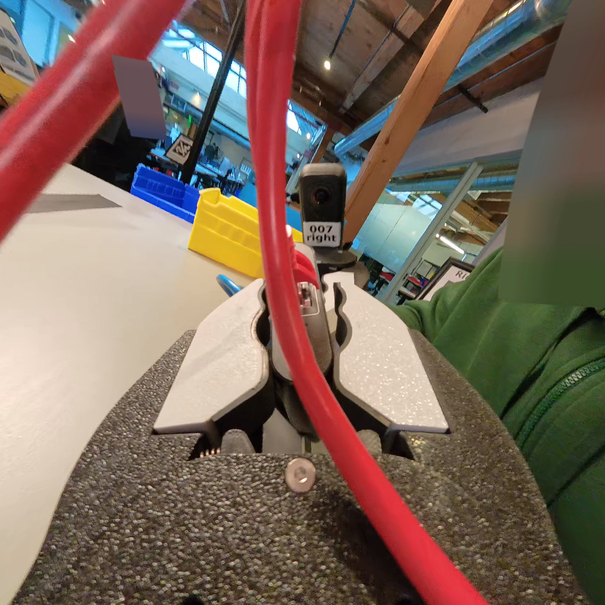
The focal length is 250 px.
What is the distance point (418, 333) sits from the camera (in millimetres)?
91

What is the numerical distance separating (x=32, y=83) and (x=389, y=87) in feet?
14.12

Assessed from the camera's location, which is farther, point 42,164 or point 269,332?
point 269,332

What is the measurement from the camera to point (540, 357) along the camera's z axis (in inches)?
10.14

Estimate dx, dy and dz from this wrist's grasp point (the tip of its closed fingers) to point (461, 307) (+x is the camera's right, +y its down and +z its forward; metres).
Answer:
(0.227, 0.018, 0.219)

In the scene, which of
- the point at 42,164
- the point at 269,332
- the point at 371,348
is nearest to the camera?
the point at 42,164

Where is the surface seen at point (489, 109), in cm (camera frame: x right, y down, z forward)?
(214.3, -221.5, 290.9)

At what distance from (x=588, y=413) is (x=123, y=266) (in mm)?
479

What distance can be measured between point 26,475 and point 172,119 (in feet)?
21.56

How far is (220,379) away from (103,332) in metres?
0.19

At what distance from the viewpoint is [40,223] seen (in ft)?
0.96

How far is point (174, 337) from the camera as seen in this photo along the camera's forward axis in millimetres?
241

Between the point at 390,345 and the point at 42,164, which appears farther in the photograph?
the point at 390,345

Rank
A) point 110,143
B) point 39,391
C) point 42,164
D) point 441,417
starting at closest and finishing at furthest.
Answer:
point 42,164
point 441,417
point 39,391
point 110,143

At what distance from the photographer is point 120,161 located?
5.856 feet

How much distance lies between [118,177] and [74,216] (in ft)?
6.57

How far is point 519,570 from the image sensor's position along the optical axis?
0.128 feet

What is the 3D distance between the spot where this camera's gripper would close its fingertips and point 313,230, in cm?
14.2

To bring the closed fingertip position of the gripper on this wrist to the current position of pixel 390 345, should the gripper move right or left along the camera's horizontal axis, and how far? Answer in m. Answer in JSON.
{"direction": "right", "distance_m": 0.030}

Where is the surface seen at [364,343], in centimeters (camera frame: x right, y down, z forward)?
(2.1, 1.4, 8.6)

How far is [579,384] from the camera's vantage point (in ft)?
0.73

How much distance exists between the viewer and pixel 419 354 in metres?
0.08

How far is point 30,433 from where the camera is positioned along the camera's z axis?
0.13 m

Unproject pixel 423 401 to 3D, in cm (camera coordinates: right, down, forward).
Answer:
(3.2, 2.6, 6.8)

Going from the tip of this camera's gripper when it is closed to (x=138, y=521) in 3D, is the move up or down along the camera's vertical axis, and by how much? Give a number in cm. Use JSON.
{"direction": "down", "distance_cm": 4.8}

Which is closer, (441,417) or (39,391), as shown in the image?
(441,417)

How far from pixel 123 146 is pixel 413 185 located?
14.321 feet
